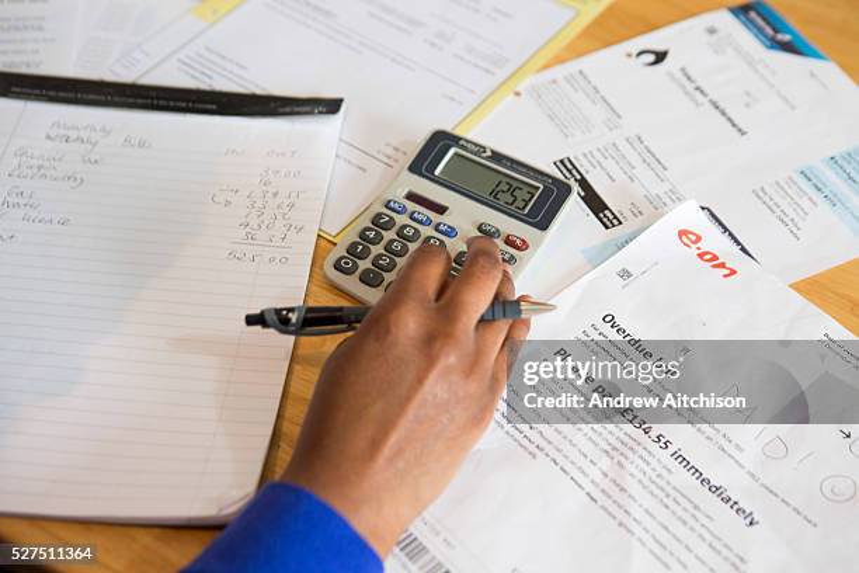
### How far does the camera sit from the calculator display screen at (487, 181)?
Roughly 66.1 centimeters

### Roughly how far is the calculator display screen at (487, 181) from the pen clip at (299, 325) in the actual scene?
Roughly 14.9 centimeters

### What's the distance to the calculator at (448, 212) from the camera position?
Roughly 64.6 centimeters

